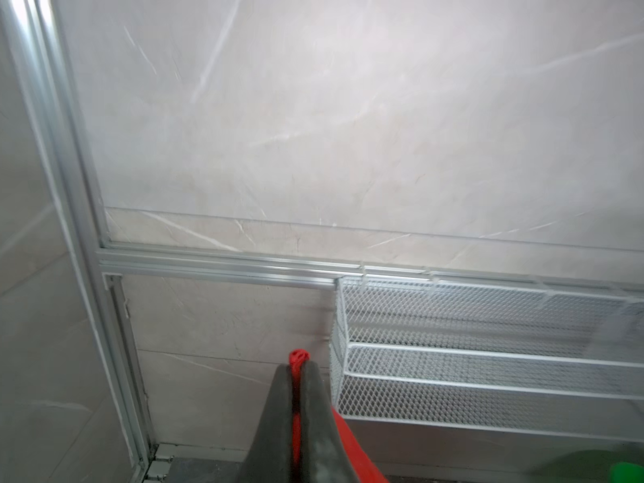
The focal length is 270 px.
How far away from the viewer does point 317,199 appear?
0.371 m

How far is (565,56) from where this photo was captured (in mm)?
315

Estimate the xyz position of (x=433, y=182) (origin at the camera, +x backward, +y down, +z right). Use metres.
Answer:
(-0.368, -0.074, 0.145)

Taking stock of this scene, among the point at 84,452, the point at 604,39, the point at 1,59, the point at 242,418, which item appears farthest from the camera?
the point at 242,418

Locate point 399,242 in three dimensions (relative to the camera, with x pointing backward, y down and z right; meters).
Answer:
(-0.405, 0.000, 0.109)

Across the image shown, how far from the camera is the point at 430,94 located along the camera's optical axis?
32.3 cm

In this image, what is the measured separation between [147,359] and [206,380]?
113 mm

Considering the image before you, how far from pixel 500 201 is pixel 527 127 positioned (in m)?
0.088

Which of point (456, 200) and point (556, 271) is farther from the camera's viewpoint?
point (556, 271)

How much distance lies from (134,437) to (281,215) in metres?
0.524

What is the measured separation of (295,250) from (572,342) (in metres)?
0.461

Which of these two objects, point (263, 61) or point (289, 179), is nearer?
point (263, 61)

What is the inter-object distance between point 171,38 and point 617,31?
0.485 metres

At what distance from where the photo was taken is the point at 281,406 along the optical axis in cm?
7.0

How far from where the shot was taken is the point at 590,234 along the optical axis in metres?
0.415

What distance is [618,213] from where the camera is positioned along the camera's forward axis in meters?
0.403

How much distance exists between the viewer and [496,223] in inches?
15.70

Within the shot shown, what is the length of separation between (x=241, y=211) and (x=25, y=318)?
273 mm

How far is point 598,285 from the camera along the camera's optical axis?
0.441 m

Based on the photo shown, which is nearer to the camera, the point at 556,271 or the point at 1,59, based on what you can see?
the point at 1,59

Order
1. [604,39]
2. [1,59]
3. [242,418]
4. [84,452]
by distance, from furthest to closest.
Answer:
[242,418] → [84,452] → [604,39] → [1,59]

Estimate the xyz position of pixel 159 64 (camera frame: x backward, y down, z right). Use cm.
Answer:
(-29.4, -19.5, -19.2)

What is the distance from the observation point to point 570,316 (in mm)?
446
